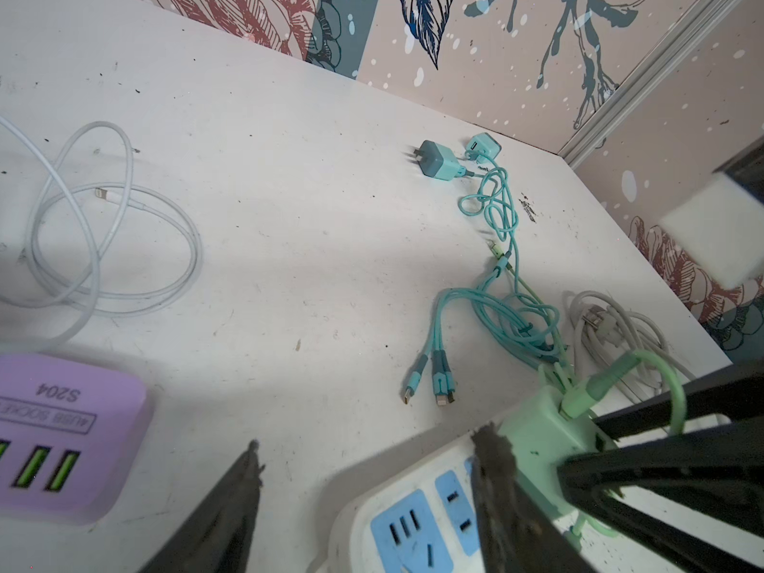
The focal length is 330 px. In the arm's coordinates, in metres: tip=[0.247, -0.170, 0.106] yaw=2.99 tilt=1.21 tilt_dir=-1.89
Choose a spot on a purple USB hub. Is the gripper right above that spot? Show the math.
Purple USB hub: pixel (30, 449)
Where the gripper would land: (280, 513)
Error right in the picture: about -0.100 m
Error up in the picture: about 0.010 m
Picture right, in the arm's axes = (cos(yaw), sin(yaw)) = (cos(2.99), sin(2.99)) = (-0.989, 0.151)
Picture up, in the arm's axes = (-sin(yaw), cos(yaw)) = (-0.151, -0.989)
Move = error right * picture right + error up * picture up = -0.100 * (-0.989, 0.151) + 0.010 * (-0.151, -0.989) = (0.097, -0.025) m
Goal = tip + move = (0.247, -0.170) + (0.097, -0.025) = (0.344, -0.195) m
Distance to move = sqrt(0.097^2 + (-0.025)^2) = 0.100 m
Lined up (within 0.02 m)? 0.100 >= 0.02, so no
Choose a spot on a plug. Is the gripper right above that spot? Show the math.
Plug: pixel (437, 159)
Where the gripper would land: (280, 513)
Error right in the picture: about 0.136 m
Error up in the picture: about 0.351 m
Picture right, in the arm's axes = (cos(yaw), sin(yaw)) = (cos(2.99), sin(2.99)) = (-0.989, 0.151)
Picture up, in the arm's axes = (-sin(yaw), cos(yaw)) = (-0.151, -0.989)
Move = error right * picture right + error up * picture up = 0.136 * (-0.989, 0.151) + 0.351 * (-0.151, -0.989) = (-0.188, -0.327) m
Goal = tip + move = (0.247, -0.170) + (-0.188, -0.327) = (0.059, -0.497) m
Distance to move = sqrt((-0.188)^2 + (-0.327)^2) = 0.377 m
Lined up (within 0.02 m)? 0.377 >= 0.02, so no
